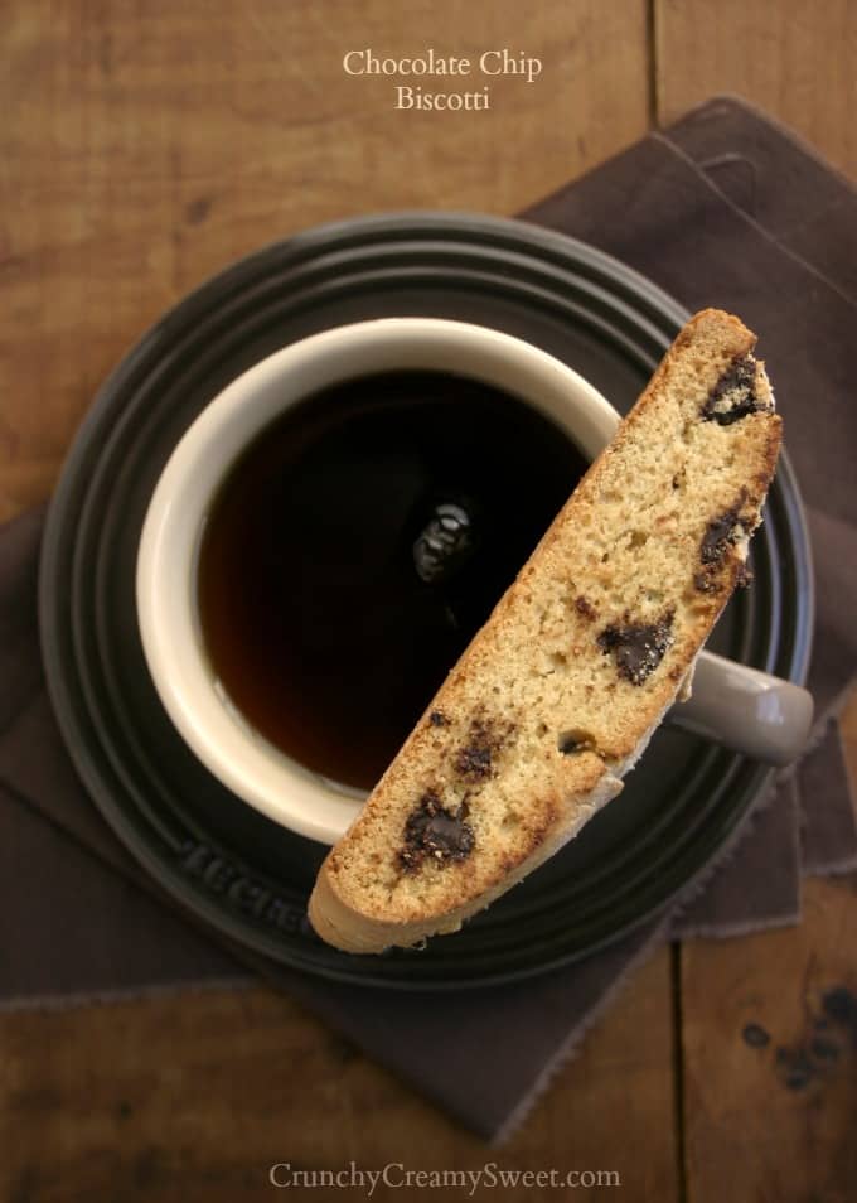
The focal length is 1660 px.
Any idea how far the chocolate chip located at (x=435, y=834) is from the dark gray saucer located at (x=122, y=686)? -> 9.2 cm
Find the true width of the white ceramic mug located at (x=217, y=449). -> 9.4 cm
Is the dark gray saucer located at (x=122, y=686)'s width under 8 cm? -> no
